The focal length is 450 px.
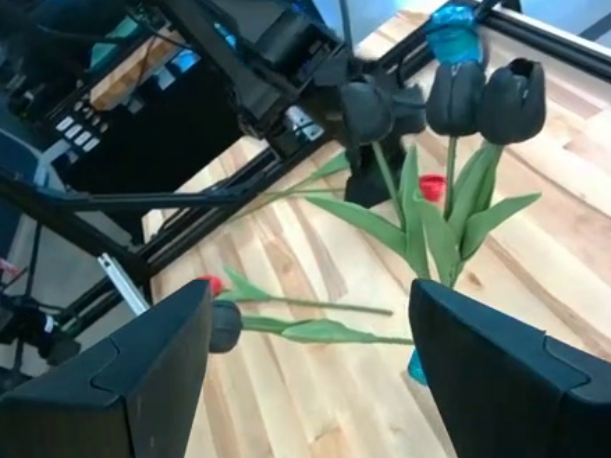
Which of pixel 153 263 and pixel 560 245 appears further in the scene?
pixel 153 263

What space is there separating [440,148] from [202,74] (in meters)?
1.314

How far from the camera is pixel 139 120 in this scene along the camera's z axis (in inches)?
70.41

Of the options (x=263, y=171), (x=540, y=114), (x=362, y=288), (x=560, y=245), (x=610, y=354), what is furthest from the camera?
(x=263, y=171)

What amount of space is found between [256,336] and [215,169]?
0.425 m

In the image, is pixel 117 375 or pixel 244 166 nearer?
pixel 117 375

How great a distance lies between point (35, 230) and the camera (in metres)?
3.717

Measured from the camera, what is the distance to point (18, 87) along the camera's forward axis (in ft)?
5.502

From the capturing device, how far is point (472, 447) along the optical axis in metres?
0.083

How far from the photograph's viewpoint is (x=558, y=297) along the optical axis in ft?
1.543

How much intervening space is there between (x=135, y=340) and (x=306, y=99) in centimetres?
44.5

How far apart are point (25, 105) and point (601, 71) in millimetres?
1915

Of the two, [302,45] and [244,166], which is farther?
[244,166]

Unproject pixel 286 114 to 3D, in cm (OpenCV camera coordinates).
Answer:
(-3.4, -19.3, 76.2)

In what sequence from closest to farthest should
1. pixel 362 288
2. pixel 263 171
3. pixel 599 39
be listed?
pixel 362 288, pixel 263 171, pixel 599 39

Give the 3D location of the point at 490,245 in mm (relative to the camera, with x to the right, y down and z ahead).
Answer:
(214, 19, 537)

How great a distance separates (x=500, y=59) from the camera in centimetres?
69.0

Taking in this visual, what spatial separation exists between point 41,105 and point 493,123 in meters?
1.973

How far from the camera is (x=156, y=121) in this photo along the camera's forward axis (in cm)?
179.7

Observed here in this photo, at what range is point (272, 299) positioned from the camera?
2.194ft

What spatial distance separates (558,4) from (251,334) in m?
1.953

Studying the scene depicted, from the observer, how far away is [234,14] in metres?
0.469

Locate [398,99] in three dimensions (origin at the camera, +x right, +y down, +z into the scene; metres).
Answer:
(0.105, -0.147, 0.516)
